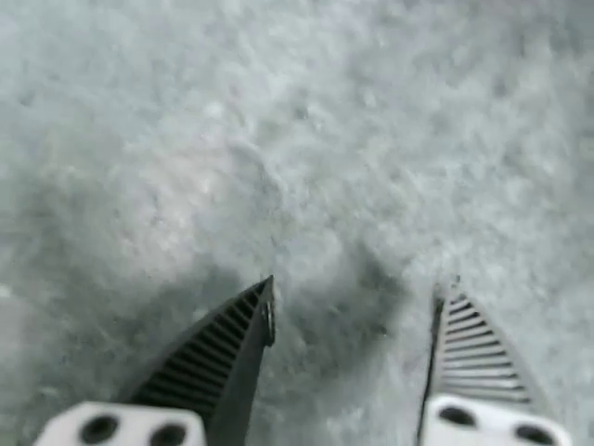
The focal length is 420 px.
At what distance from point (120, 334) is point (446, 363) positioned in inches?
4.02

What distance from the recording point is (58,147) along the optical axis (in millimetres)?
153

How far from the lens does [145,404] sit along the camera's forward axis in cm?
8.0

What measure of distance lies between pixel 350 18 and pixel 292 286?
9.6 centimetres

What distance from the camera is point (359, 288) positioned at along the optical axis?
0.133 m

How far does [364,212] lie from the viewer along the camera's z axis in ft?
0.451

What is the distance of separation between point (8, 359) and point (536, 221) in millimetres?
178

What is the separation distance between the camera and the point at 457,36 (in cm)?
14.3

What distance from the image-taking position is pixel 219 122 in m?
0.149

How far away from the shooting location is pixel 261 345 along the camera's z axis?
0.374 ft

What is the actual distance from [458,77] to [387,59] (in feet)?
0.081

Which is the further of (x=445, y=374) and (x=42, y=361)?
(x=42, y=361)

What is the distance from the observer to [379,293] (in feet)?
0.434

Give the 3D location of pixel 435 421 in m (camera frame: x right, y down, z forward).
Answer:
(0.025, 0.036, 0.076)

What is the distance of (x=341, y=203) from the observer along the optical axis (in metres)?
0.139

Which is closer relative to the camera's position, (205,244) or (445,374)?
(445,374)

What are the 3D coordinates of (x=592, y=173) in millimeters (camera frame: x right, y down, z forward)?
(92, -15, 131)

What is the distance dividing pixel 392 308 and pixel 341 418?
0.120ft

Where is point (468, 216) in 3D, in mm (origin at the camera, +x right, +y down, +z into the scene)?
(54, -1, 134)

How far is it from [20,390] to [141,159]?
0.285 ft

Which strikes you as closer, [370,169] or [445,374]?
[445,374]
